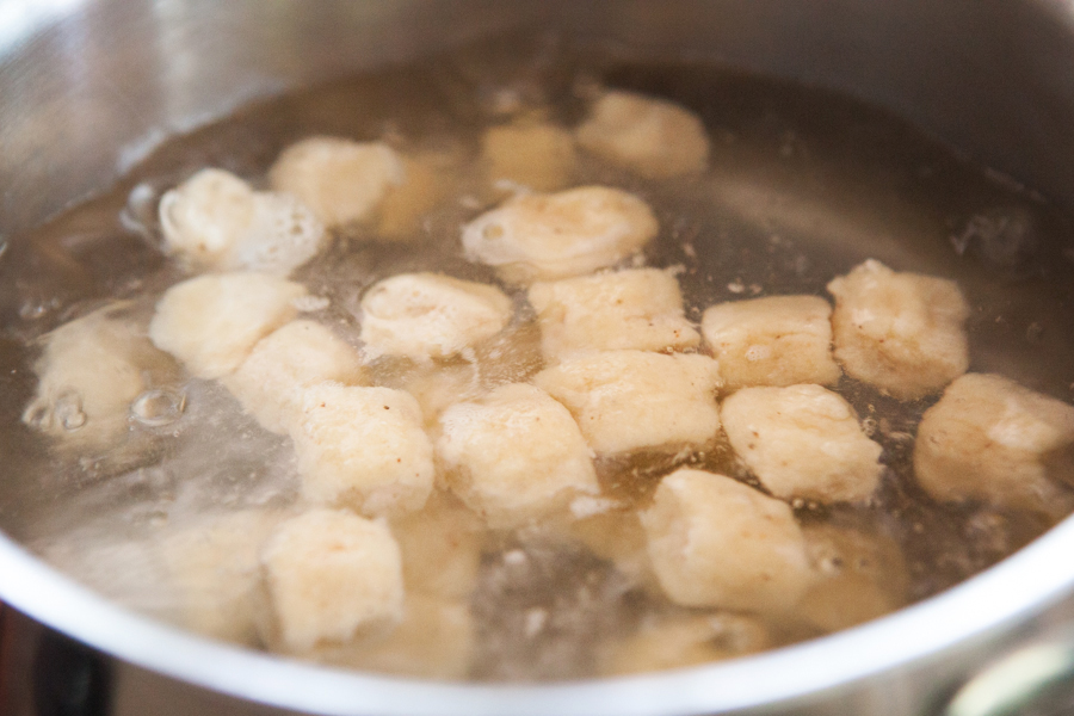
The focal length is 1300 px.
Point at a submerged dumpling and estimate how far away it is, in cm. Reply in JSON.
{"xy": [560, 234], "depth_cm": 21.4}
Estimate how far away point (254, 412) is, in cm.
19.3
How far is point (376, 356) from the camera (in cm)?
20.0
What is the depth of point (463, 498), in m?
0.183
